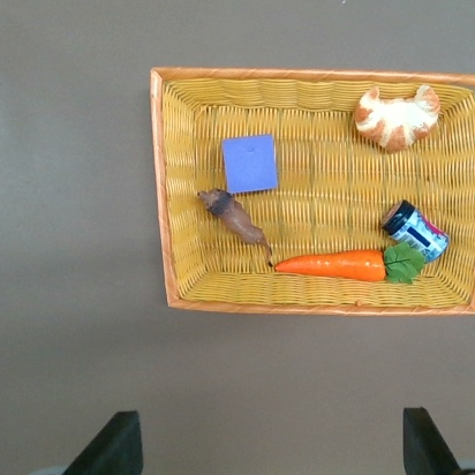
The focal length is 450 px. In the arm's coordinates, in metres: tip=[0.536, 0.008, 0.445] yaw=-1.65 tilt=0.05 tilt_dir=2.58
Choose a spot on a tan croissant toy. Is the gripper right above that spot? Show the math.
Tan croissant toy: at (394, 123)
Spot straight below the gripper: (299, 244)
Offset right in the image ≈ 0.114 m
Offset up in the image ≈ 0.148 m
Image right, in the arm's axes = (cos(yaw), sin(yaw)) = (cos(-1.65), sin(-1.65)) = (-0.079, -0.997)
Image up, in the arm's axes = (-sin(yaw), cos(yaw)) = (0.997, -0.079)
Move = offset right × image right + offset up × image up = 0.114 × (-0.079, -0.997) + 0.148 × (0.997, -0.079) = (0.139, -0.125) m
New position = tip + move = (0.536, 0.008) + (0.139, -0.125) = (0.675, -0.117) m
Length of the move = √(0.139² + (-0.125)²) = 0.187 m
Lined up (within 0.02 m)? 0.187 ≥ 0.02, so no
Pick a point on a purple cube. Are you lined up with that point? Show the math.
Purple cube: at (250, 170)
Spot straight below the gripper: (299, 244)
Offset right in the image ≈ -0.055 m
Offset up in the image ≈ 0.098 m
Image right, in the arm's axes = (cos(yaw), sin(yaw)) = (cos(-1.65), sin(-1.65)) = (-0.079, -0.997)
Image up, in the arm's axes = (-sin(yaw), cos(yaw)) = (0.997, -0.079)
Move = offset right × image right + offset up × image up = -0.055 × (-0.079, -0.997) + 0.098 × (0.997, -0.079) = (0.102, 0.047) m
New position = tip + move = (0.536, 0.008) + (0.102, 0.047) = (0.638, 0.055) m
Length of the move = √(0.102² + 0.047²) = 0.112 m
Lined up (within 0.02 m)? 0.112 ≥ 0.02, so no
